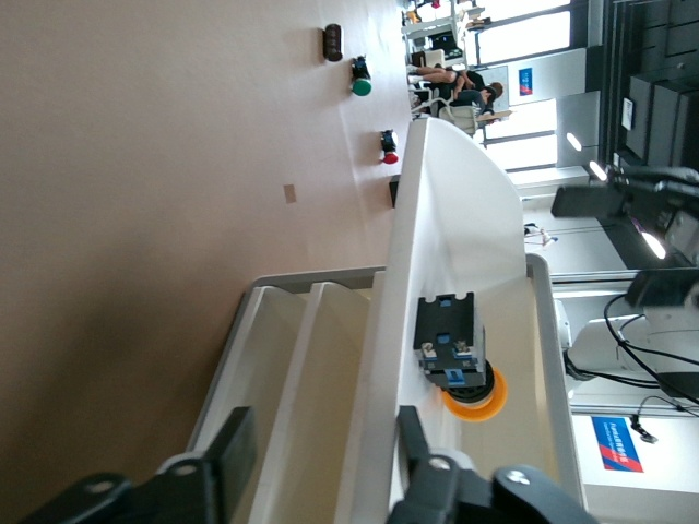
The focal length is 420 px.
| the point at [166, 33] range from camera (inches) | 14.0 |
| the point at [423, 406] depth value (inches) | 8.3 |
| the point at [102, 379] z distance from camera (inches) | 10.8 |
